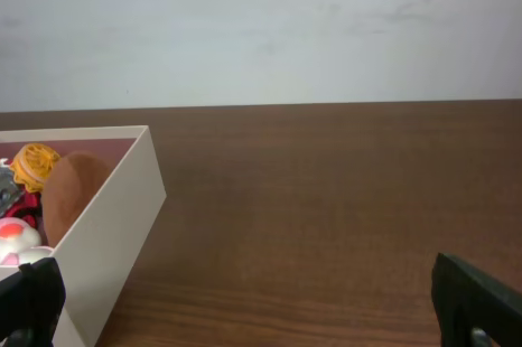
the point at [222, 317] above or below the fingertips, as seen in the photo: below
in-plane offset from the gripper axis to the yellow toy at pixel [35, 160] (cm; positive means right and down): [-21.1, 10.0]
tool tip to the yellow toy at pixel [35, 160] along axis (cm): 26.0
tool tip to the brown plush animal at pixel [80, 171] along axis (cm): 21.8
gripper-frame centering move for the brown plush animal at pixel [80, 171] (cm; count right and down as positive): [-14.6, 9.0]
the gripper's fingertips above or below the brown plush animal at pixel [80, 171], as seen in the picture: below
